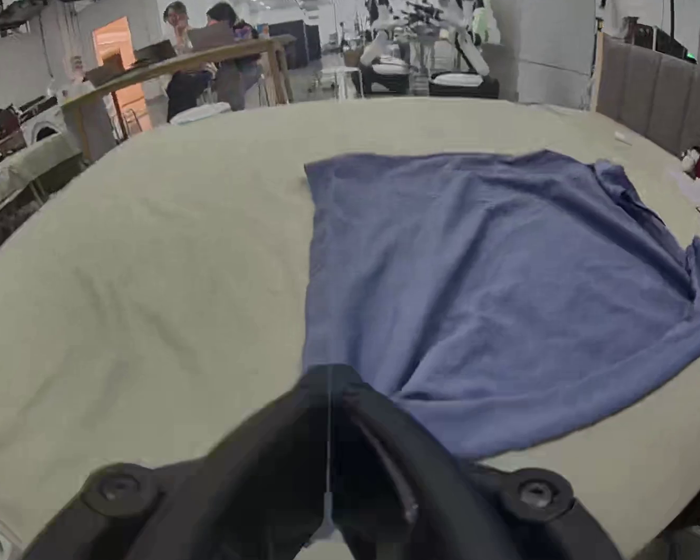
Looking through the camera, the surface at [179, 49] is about 57 inches away.
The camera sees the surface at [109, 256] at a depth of 13 inches.
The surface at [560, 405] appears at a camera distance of 7 inches.
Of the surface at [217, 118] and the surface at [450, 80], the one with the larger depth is the surface at [450, 80].
